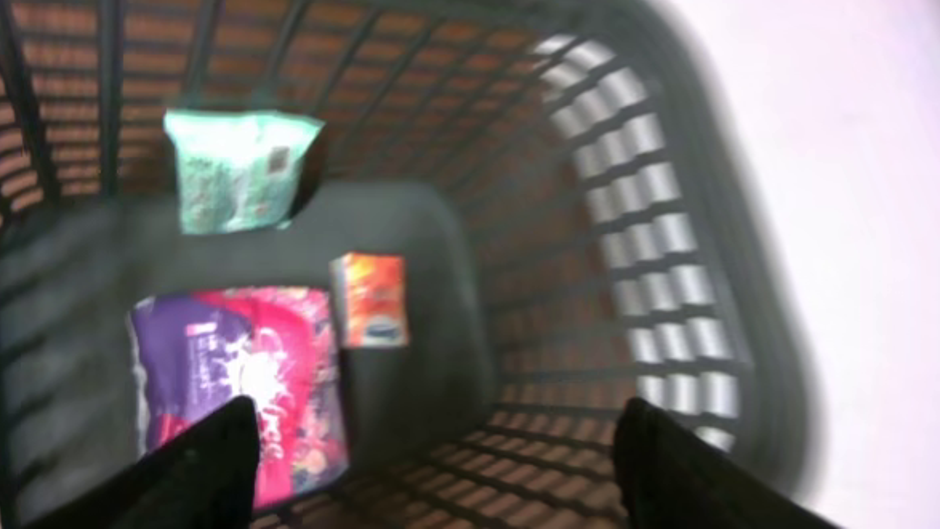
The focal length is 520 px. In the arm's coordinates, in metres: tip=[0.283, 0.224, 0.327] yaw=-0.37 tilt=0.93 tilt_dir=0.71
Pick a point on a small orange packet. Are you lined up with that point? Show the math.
Small orange packet: pixel (369, 274)
Where the gripper would land, going straight down: (182, 419)
Error right in the picture ≈ 0.117 m
Error up in the picture ≈ 0.110 m
Picture right, in the arm's axes = (cos(yaw), sin(yaw)) = (cos(-0.37), sin(-0.37)) = (0.932, -0.362)
Picture up, in the arm's axes = (-sin(yaw), cos(yaw)) = (0.362, 0.932)
Move = error right × picture right + error up × picture up = 0.117 × (0.932, -0.362) + 0.110 × (0.362, 0.932) = (0.149, 0.060) m
Goal = tip + move = (0.283, 0.224) + (0.149, 0.060) = (0.432, 0.284) m
Distance to move = √(0.149² + 0.060²) = 0.161 m
Lined up (within 0.02 m)? 0.161 ≥ 0.02, so no
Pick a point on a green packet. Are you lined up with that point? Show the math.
Green packet: pixel (241, 149)
Where the gripper would land, going straight down: (182, 419)
Error right in the picture ≈ -0.006 m (measured parallel to the ground, though from here the point appears right of the landing spot)
Error up in the picture ≈ 0.148 m
Picture right, in the arm's axes = (cos(yaw), sin(yaw)) = (cos(-0.37), sin(-0.37)) = (0.932, -0.362)
Picture up, in the arm's axes = (-sin(yaw), cos(yaw)) = (0.362, 0.932)
Move = error right × picture right + error up × picture up = -0.006 × (0.932, -0.362) + 0.148 × (0.362, 0.932) = (0.048, 0.140) m
Goal = tip + move = (0.283, 0.224) + (0.048, 0.140) = (0.331, 0.364) m
Distance to move = √(0.048² + 0.140²) = 0.148 m
Lined up (within 0.02 m)? 0.148 ≥ 0.02, so no
